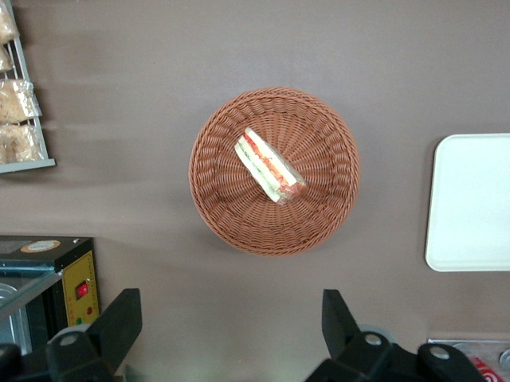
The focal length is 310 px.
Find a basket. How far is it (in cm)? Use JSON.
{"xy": [216, 200], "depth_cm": 57.9}
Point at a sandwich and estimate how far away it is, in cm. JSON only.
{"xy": [270, 166], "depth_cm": 48.2}
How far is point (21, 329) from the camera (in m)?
0.52
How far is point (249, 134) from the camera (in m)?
0.53
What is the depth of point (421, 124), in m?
0.56
